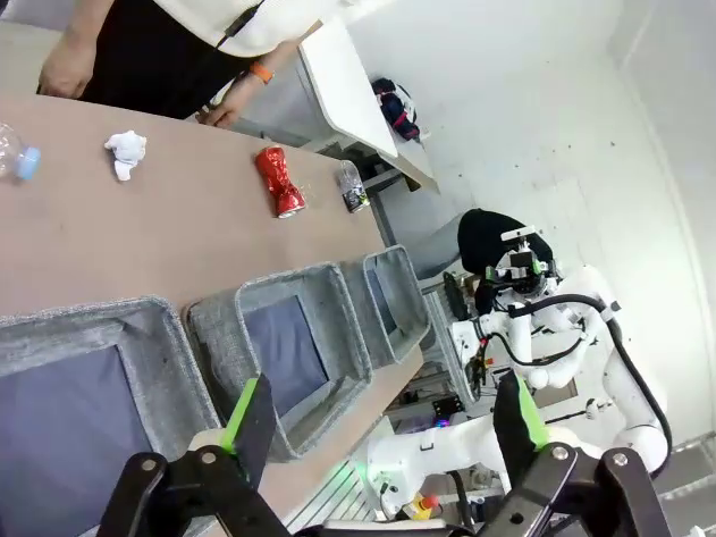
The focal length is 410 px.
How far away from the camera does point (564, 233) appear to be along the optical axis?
312.9 cm

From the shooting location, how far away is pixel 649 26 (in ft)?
6.097

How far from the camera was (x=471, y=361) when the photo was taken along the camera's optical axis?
2.026m

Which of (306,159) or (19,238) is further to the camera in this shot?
(306,159)

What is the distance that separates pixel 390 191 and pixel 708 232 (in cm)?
273.8

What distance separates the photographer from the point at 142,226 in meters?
0.455

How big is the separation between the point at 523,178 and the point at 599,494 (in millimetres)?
3482

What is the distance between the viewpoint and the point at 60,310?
259mm

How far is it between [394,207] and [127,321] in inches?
134.03

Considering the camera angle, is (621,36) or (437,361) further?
(621,36)

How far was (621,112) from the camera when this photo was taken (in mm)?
2769

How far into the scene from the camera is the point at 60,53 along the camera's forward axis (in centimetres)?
44.1

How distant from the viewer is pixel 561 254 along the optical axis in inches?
124.59

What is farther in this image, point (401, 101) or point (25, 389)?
point (401, 101)

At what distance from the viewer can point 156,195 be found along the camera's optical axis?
1.601 feet

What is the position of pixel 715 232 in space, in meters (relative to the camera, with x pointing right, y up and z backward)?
(2.573, 0.277, -2.154)

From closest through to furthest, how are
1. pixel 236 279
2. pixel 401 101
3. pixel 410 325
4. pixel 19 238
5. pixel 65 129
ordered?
pixel 19 238, pixel 65 129, pixel 236 279, pixel 410 325, pixel 401 101

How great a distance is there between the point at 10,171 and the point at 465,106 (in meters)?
3.499

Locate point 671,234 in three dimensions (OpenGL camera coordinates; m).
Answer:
(2.612, 0.297, -2.736)

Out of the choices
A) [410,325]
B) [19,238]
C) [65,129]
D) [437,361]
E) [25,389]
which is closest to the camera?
[25,389]

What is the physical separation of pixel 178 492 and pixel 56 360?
0.321m

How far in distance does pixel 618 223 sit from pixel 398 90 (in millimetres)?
2119

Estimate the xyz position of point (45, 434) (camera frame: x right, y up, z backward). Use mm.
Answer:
(-276, -144, -267)
